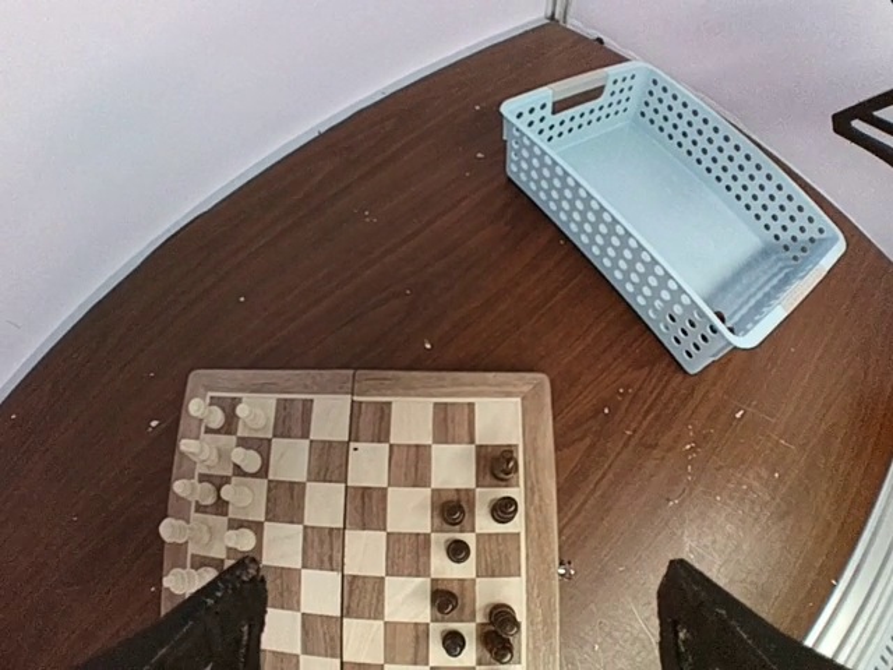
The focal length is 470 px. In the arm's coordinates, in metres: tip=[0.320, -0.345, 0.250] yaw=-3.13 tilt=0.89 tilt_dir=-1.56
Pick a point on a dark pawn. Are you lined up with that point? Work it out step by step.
Dark pawn: at (454, 641)
Going straight down, the gripper lands at: (463, 575)
Gap right in the image ≈ -0.006 m
Gap up in the image ≈ -0.044 m
Image right, in the arm's axes = (cos(yaw), sin(yaw)) = (cos(-3.13), sin(-3.13)) = (-1.000, -0.012)
Image up, in the arm's axes = (-sin(yaw), cos(yaw)) = (0.012, -1.000)
Move = gap right × image right + gap up × image up = -0.006 × (-1.000, -0.012) + (-0.044) × (0.012, -1.000) = (0.005, 0.044) m
Goal = tip + move = (0.320, -0.345) + (0.005, 0.044) = (0.325, -0.301) m
Length of the move = √(0.005² + 0.044²) = 0.044 m
Lined up (within 0.02 m)? 0.044 ≥ 0.02, so no
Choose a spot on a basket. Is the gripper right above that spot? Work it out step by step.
Basket: at (705, 236)
Going straight down, the gripper lands at: (463, 575)
Gap right in the image ≈ 0.246 m
Gap up in the image ≈ 0.298 m
Image right, in the arm's axes = (cos(yaw), sin(yaw)) = (cos(-3.13), sin(-3.13)) = (-1.000, -0.012)
Image up, in the arm's axes = (-sin(yaw), cos(yaw)) = (0.012, -1.000)
Move = gap right × image right + gap up × image up = 0.246 × (-1.000, -0.012) + 0.298 × (0.012, -1.000) = (-0.242, -0.301) m
Goal = tip + move = (0.320, -0.345) + (-0.242, -0.301) = (0.078, -0.646) m
Length of the move = √((-0.242)² + (-0.301)²) = 0.386 m
Lined up (within 0.02 m)? 0.386 ≥ 0.02, so no
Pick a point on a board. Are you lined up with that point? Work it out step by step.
Board: at (364, 452)
Going straight down, the gripper lands at: (463, 575)
Gap right in the image ≈ -0.068 m
Gap up in the image ≈ 0.083 m
Image right, in the arm's axes = (cos(yaw), sin(yaw)) = (cos(-3.13), sin(-3.13)) = (-1.000, -0.012)
Image up, in the arm's axes = (-sin(yaw), cos(yaw)) = (0.012, -1.000)
Move = gap right × image right + gap up × image up = -0.068 × (-1.000, -0.012) + 0.083 × (0.012, -1.000) = (0.069, -0.082) m
Goal = tip + move = (0.320, -0.345) + (0.069, -0.082) = (0.389, -0.427) m
Length of the move = √(0.069² + (-0.082)²) = 0.107 m
Lined up (within 0.02 m)? 0.107 ≥ 0.02, so no
